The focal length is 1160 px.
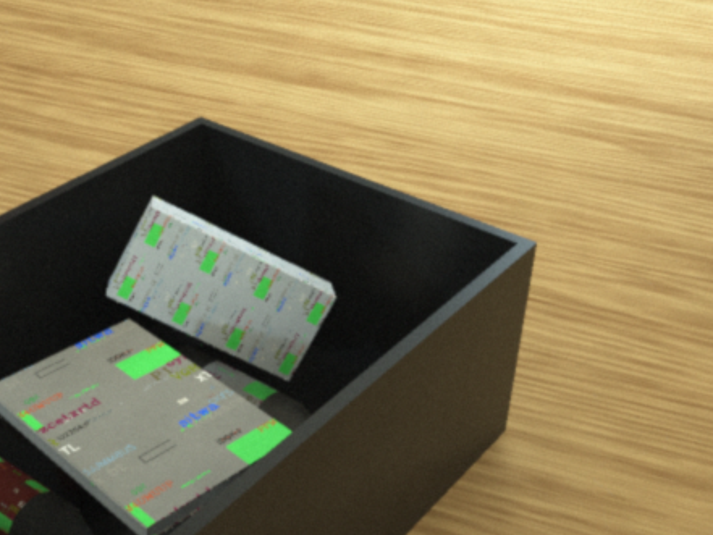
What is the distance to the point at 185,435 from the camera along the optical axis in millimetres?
873

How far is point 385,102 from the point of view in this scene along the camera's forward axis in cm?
181.6

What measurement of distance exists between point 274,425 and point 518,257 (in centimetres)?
27.9

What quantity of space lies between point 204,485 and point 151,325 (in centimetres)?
46.6

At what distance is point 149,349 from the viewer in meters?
0.96

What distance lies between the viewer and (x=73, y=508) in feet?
3.16

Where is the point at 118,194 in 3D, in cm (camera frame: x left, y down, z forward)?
(23.8, -7.3, 114.4)

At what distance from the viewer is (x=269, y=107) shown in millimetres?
1778

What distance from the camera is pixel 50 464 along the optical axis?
1.07 m

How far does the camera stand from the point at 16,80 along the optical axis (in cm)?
181.5

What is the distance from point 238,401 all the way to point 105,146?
0.82 meters

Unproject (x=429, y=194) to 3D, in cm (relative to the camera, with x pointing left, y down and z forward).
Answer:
(-9.8, -9.8, 157.1)

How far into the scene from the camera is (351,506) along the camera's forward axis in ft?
2.99
